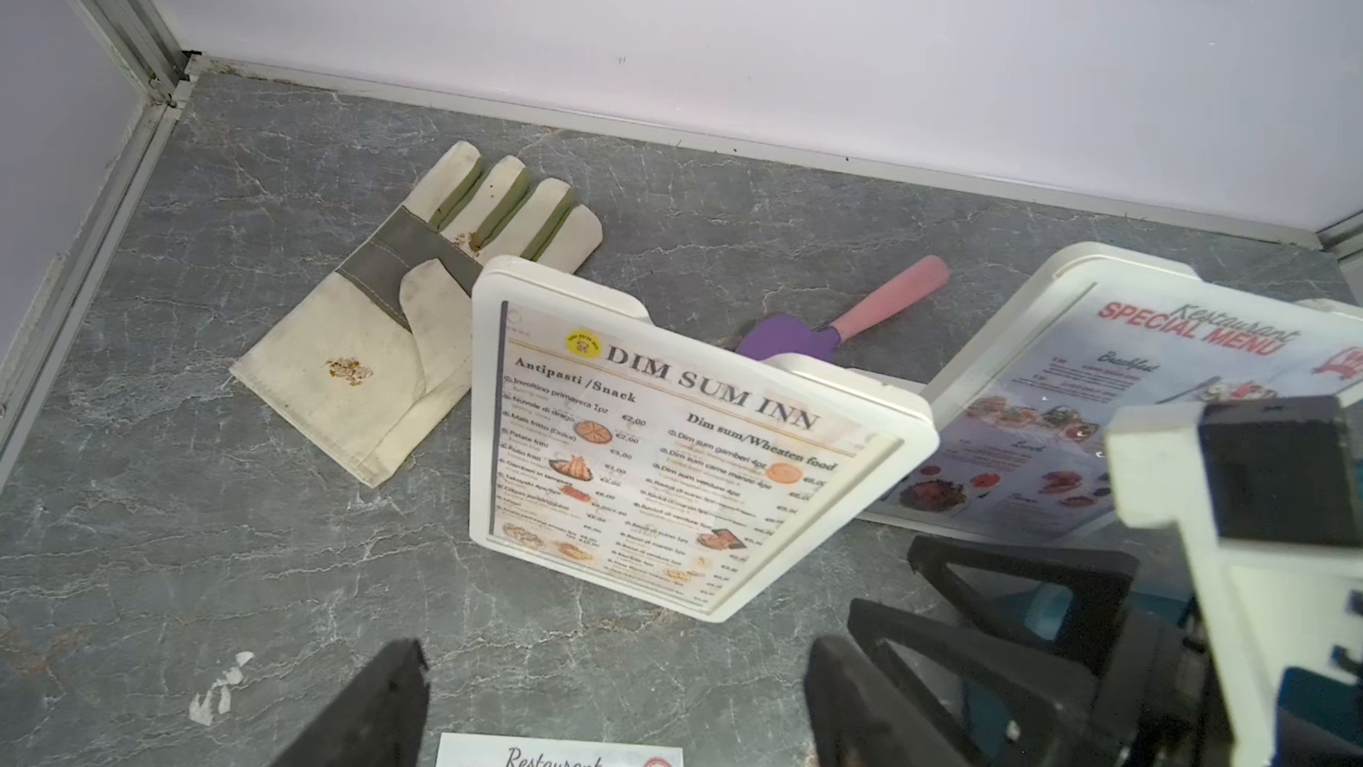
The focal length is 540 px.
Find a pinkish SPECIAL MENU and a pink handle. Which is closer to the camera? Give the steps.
Pinkish SPECIAL MENU: at (1016, 470), depth ≈ 32.4 cm
Pink handle: at (926, 275), depth ≈ 43.1 cm
Compare the depths: 32.4 < 43.1
Closer: pinkish SPECIAL MENU
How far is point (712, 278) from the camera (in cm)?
44.5
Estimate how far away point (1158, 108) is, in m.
0.470
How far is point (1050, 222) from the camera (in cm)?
52.4
